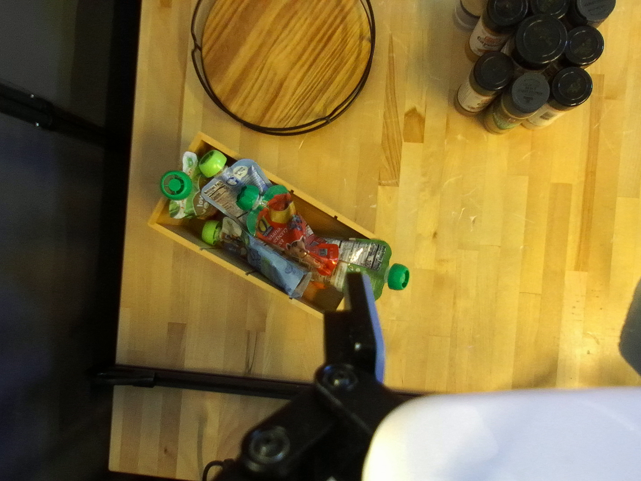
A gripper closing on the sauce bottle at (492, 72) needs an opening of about 1.5in.
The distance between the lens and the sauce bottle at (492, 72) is 20.5in.
